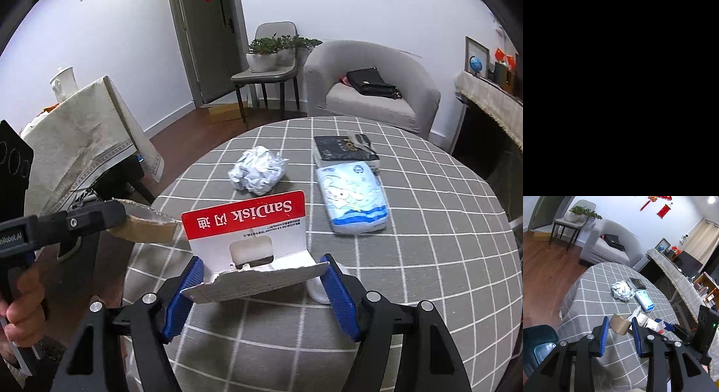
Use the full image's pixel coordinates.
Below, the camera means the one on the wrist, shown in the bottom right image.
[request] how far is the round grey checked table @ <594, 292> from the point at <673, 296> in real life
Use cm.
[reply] 128.5 cm.
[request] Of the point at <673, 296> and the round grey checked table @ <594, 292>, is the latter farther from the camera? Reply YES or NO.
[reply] NO.
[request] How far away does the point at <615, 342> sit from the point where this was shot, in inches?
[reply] 6.2 in.
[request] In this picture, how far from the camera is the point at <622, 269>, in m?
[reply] 0.389 m.
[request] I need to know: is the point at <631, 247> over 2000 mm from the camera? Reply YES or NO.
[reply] NO.
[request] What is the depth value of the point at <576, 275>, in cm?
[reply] 94.1 cm.
